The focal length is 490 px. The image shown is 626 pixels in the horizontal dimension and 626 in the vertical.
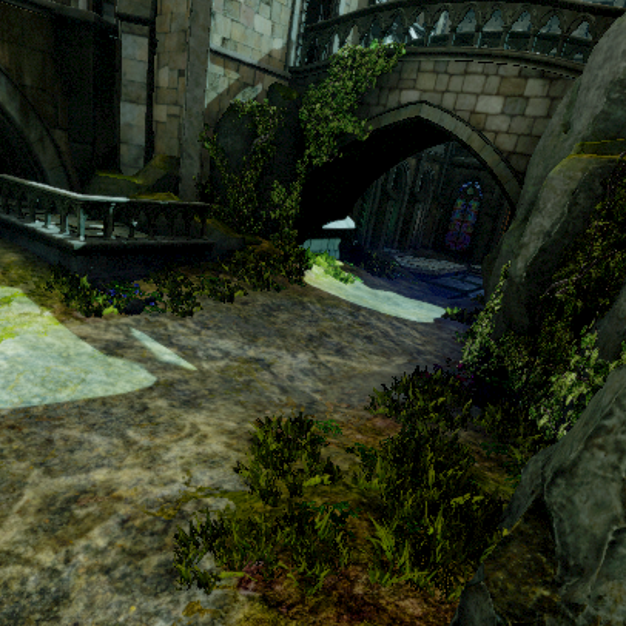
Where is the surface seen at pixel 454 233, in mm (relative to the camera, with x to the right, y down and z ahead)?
(9631, -5231, 35884)

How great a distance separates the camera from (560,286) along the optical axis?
335 inches

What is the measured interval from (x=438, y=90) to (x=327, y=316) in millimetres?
6713

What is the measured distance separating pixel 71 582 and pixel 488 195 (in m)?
30.2

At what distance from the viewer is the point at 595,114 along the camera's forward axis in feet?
31.1

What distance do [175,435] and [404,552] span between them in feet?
11.5

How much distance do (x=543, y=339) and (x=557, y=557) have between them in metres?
6.16

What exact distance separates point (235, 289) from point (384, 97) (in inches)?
282

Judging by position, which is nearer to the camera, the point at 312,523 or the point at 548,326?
the point at 312,523

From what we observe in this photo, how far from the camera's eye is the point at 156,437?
6.02 meters

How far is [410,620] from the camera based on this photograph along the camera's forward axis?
11.4 ft

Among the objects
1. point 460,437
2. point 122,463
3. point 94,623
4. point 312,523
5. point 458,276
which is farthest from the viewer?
point 458,276

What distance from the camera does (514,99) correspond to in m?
12.9

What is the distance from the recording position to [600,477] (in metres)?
3.07

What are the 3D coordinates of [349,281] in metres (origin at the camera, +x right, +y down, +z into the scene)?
(1.16, -0.96, 16.98)

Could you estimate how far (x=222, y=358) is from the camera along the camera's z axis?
30.0ft

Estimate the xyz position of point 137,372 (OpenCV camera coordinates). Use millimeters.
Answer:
(-2904, 1008, 7897)

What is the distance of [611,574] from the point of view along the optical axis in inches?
108

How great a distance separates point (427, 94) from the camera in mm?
14122

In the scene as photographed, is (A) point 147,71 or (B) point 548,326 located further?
(A) point 147,71

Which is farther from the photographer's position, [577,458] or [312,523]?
[312,523]

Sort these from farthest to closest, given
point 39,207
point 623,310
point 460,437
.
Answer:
point 39,207 → point 460,437 → point 623,310

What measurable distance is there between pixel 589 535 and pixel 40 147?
14.6 m
